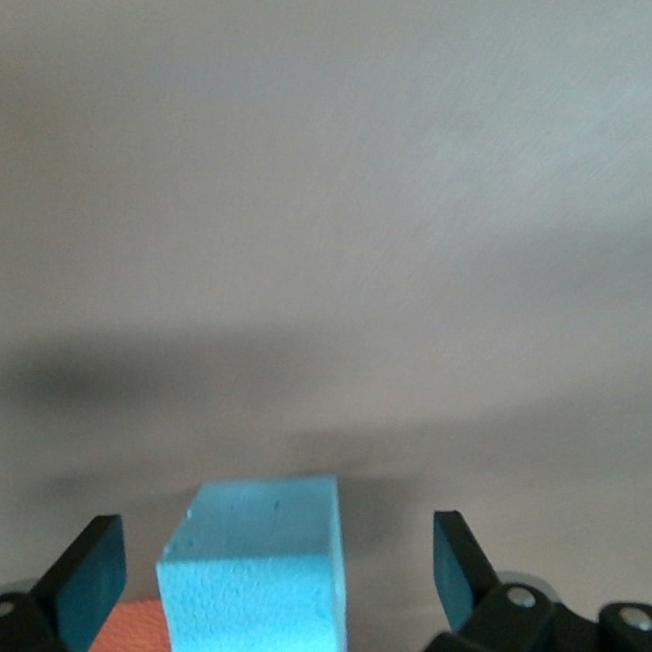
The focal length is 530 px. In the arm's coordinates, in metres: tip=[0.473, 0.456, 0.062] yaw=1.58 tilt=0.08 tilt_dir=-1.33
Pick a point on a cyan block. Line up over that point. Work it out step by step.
Cyan block: pixel (256, 572)
Going straight down, the gripper lands at: (300, 449)
Error right in the picture ~ -0.008 m
Error up in the picture ~ -0.018 m
Picture right, in the arm's axes = (cos(yaw), sin(yaw)) = (cos(1.58), sin(1.58)) = (-0.009, 1.000)
Picture up, in the arm's axes = (-sin(yaw), cos(yaw)) = (-1.000, -0.009)
Move = error right * picture right + error up * picture up = -0.008 * (-0.009, 1.000) + (-0.018) * (-1.000, -0.009) = (0.018, -0.008) m
Goal = tip + move = (0.473, 0.456) + (0.018, -0.008) = (0.491, 0.448) m
Distance to move = sqrt(0.018**2 + (-0.008)**2) = 0.01970 m
Lined up to begin with (within 0.02 m)? 0.01970 < 0.02, so yes
